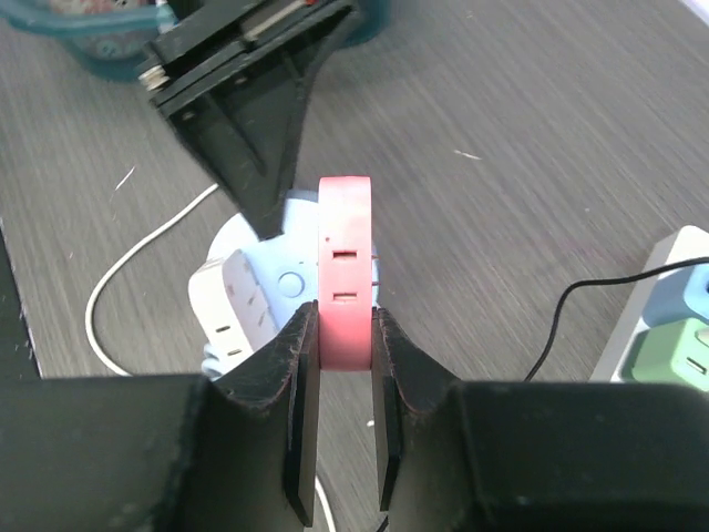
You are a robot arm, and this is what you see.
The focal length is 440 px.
camera depth of the spot at pixel column 334, row 122 (cm):
39
the spot at pixel column 330, row 206 observed depth (cm):
13
the spot at pixel column 487, row 261 z-depth (cm):
35
depth reading for the spot at pixel column 20, row 194 (cm):
35
distance from the spot at pixel column 479, row 77 to the spot at pixel column 330, row 206 (cm):
35
lens-to-spot at pixel column 24, row 287 distance (cm):
32
